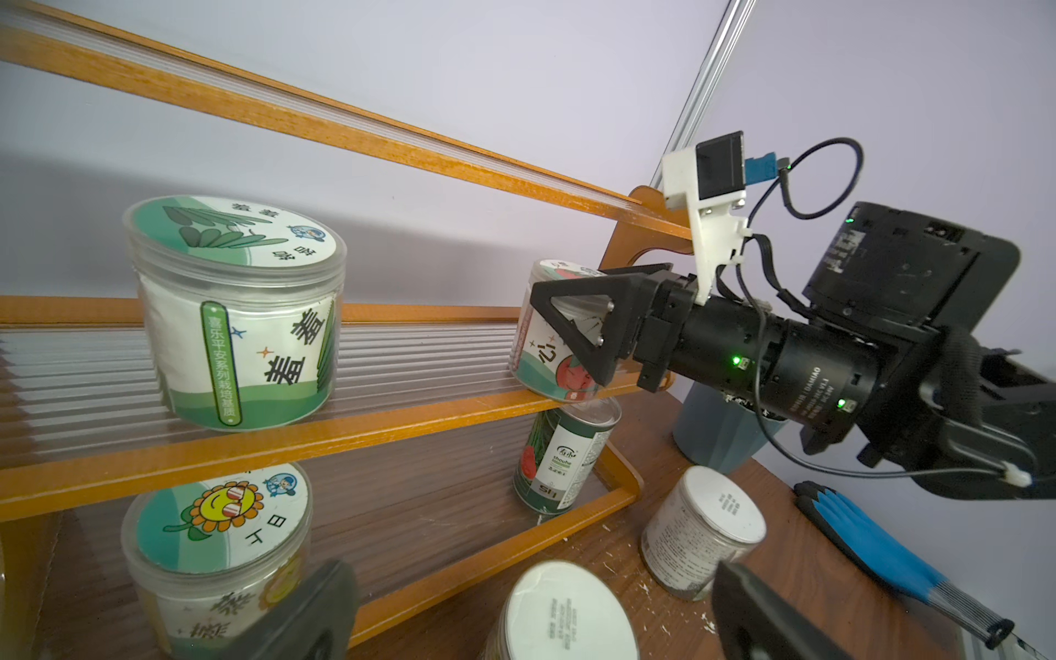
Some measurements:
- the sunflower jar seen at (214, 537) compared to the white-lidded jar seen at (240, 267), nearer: white-lidded jar
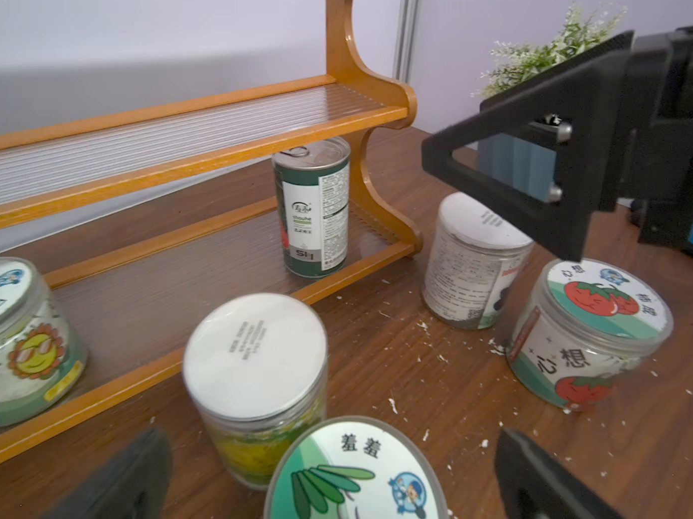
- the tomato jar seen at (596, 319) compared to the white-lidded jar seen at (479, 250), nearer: tomato jar
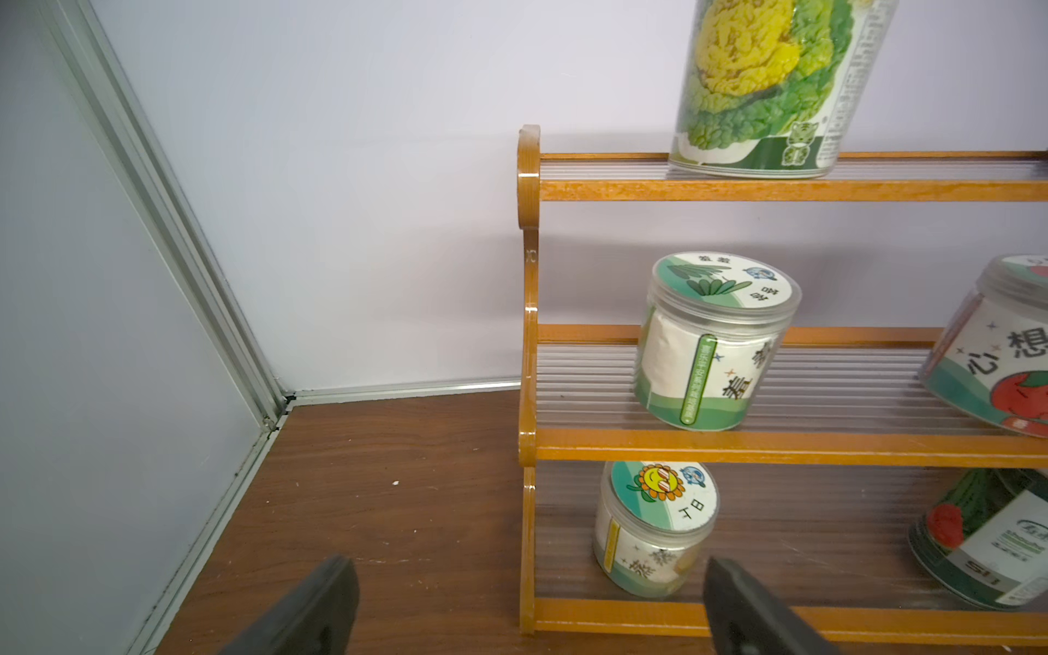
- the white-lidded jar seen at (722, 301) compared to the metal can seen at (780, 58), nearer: metal can
